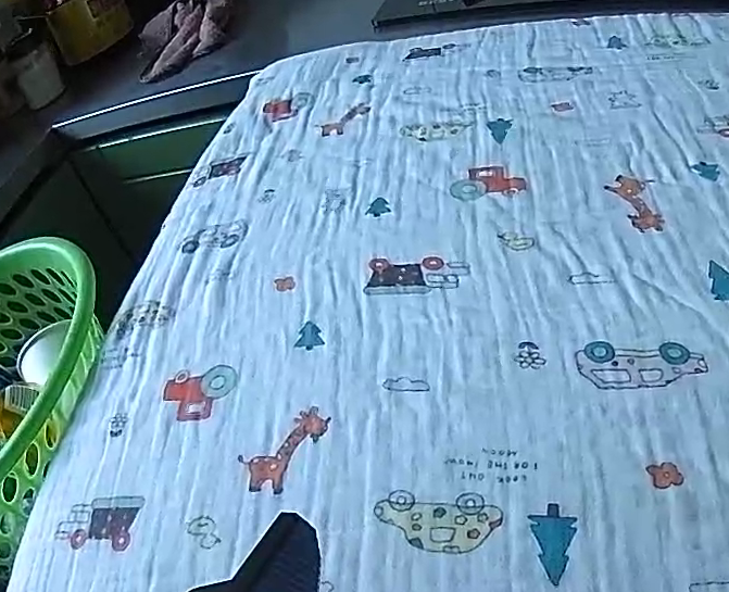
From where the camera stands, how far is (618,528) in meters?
0.220

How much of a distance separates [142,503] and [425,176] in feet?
0.821

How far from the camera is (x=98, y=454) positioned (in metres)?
0.335

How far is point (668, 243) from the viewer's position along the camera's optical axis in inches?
12.19

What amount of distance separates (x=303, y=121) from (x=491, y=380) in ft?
1.002

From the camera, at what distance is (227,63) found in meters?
0.718

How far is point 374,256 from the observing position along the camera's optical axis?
369 millimetres

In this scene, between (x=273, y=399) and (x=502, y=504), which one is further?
(x=273, y=399)

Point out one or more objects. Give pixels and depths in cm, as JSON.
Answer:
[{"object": "table cloth", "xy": [661, 310], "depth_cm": 28.3}]

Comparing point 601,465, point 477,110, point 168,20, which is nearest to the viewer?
point 601,465

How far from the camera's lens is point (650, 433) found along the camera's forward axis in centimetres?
24.2

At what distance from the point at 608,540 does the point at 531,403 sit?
70 millimetres

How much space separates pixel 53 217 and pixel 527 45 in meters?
0.612

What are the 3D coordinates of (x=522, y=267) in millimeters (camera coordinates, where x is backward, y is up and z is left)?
(-329, 14, -78)

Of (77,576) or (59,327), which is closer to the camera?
(77,576)

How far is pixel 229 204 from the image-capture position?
1.510ft

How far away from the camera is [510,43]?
1.705 feet

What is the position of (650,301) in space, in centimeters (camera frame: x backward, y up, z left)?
(-28.8, -0.2, -13.1)
